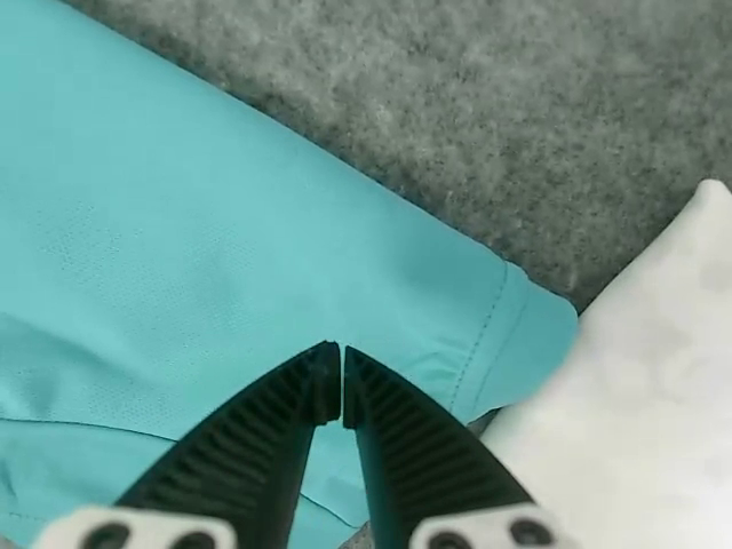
The spot at <580, 235> is how far from the camera?
Approximately 7 in
The spot at <562, 424> is how far from the camera?
Approximately 7 in
The spot at <192, 36> is how far from the camera?
Approximately 6 in
The spot at <24, 177> is how far from the camera?
Approximately 6 in
